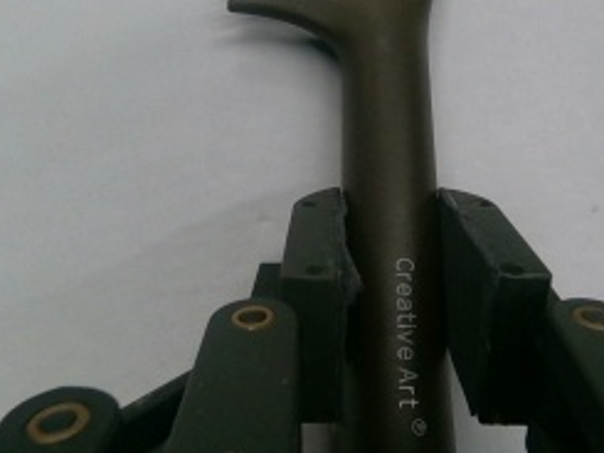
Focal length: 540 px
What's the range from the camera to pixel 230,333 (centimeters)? Roughly 6.8 cm.
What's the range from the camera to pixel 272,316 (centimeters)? Roughly 7.1 cm.
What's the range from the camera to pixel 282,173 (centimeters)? Roughly 11.8 cm.
